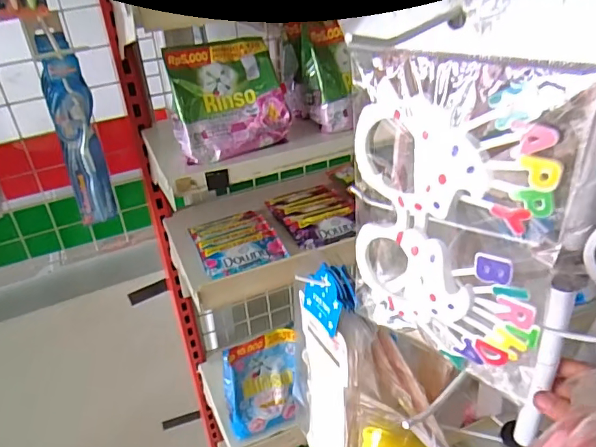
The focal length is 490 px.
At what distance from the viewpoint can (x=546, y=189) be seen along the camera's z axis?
20.5 centimetres

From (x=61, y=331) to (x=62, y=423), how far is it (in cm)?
27.6

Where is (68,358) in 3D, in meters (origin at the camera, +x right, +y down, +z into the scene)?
(-0.686, 0.404, 1.425)

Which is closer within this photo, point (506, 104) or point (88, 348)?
point (506, 104)

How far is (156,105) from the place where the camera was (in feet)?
2.45

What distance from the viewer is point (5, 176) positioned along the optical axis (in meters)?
0.76

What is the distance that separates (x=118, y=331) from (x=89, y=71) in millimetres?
934

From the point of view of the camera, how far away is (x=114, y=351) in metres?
1.46

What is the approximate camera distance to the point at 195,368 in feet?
3.32

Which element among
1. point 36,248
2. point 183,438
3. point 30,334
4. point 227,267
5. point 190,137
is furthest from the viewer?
point 183,438

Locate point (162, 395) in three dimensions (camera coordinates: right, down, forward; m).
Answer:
(-0.426, 0.539, 1.518)

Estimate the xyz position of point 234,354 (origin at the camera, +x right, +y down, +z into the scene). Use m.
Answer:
(-0.103, 0.211, 0.790)

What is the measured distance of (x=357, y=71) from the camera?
0.25 m

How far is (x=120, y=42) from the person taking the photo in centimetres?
67.7

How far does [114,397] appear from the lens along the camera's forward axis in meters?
1.47

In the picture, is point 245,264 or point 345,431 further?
point 245,264

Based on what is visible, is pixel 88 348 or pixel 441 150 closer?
pixel 441 150

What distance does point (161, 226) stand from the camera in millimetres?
833

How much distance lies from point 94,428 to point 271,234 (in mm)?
1104

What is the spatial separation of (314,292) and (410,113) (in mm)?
203

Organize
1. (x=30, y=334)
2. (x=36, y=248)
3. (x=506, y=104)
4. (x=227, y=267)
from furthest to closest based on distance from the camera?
(x=30, y=334) > (x=36, y=248) > (x=227, y=267) > (x=506, y=104)

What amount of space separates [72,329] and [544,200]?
1472 millimetres

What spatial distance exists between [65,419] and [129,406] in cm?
18.5
